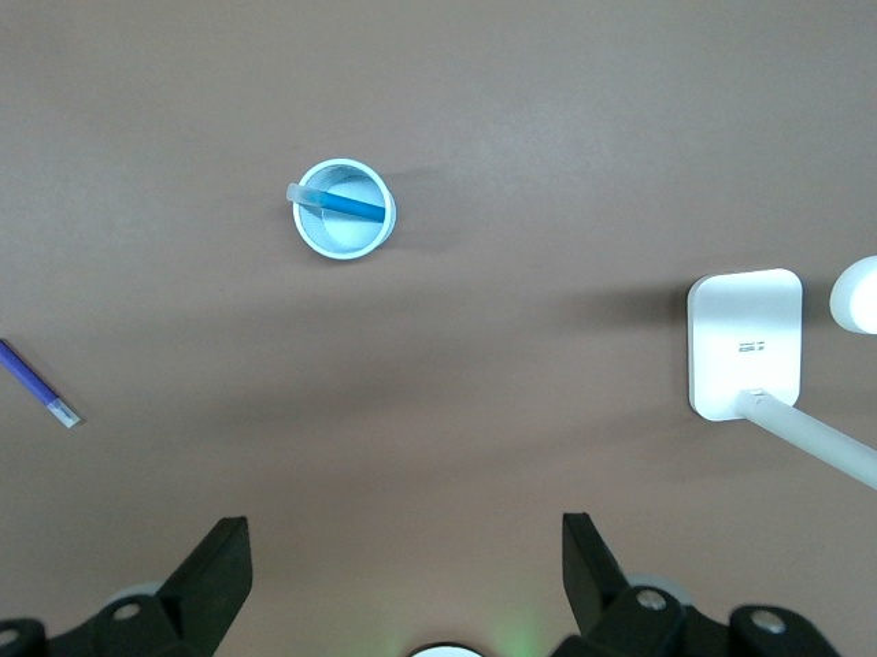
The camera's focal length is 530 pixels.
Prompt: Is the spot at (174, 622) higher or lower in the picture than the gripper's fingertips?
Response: lower

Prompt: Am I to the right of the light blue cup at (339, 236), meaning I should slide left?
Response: yes

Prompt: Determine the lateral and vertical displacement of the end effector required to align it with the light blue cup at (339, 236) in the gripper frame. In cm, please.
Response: left: 9.4 centimeters / up: 11.3 centimeters

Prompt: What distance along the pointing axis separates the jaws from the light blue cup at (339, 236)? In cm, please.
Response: 41.7 centimeters

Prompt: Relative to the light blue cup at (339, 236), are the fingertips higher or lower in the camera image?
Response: lower

